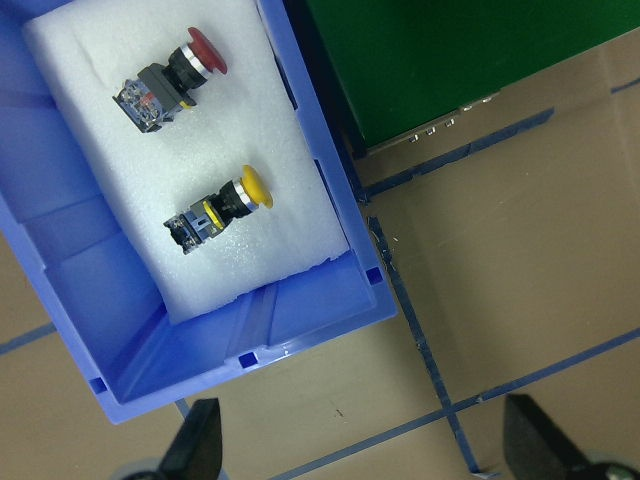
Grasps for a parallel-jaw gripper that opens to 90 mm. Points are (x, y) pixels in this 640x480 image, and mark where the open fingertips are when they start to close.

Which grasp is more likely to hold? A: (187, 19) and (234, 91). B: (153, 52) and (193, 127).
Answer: A

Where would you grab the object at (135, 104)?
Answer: [[142, 52], [216, 108]]

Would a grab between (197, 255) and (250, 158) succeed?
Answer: Yes

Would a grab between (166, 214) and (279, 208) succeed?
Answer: Yes

